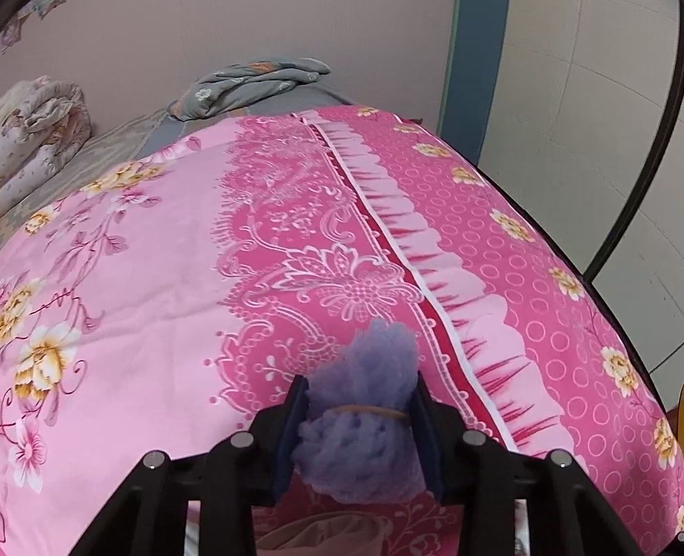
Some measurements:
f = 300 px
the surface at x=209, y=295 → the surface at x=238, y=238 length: 0.061 metres.
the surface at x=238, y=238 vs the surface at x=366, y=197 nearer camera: The surface at x=238, y=238.
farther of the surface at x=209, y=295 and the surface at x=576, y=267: The surface at x=576, y=267.
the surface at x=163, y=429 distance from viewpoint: 0.126 metres.
